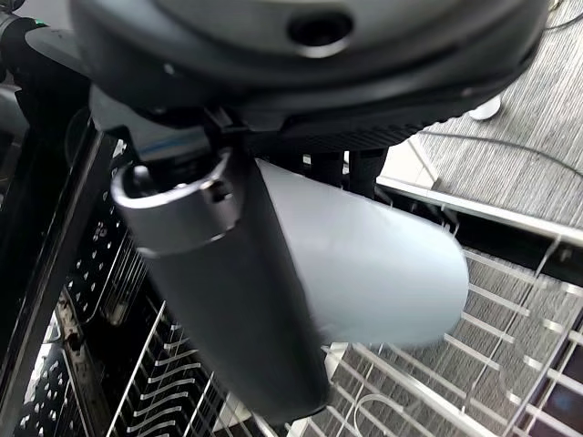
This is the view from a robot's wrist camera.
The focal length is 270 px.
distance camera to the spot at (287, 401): 81 mm
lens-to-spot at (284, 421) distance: 86 mm
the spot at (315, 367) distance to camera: 80 mm
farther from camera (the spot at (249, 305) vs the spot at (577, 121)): the spot at (577, 121)
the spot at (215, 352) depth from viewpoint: 67 mm
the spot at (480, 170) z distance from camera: 622 mm
